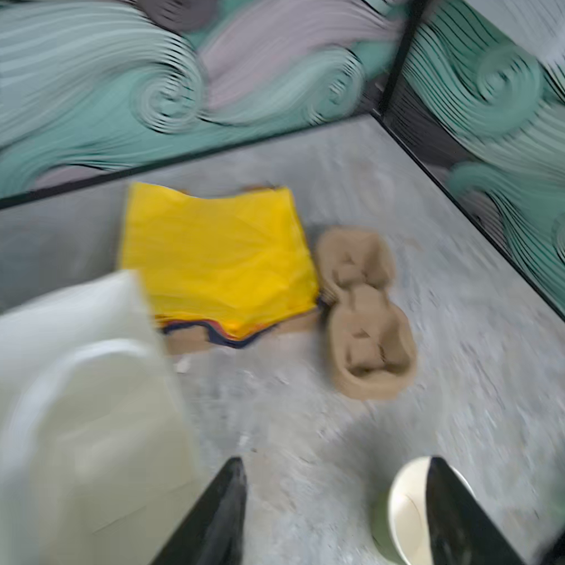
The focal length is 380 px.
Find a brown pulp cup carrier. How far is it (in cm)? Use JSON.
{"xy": [370, 336], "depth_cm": 48.6}
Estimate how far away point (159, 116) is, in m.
0.612
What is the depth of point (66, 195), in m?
0.546
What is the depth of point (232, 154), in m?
0.668
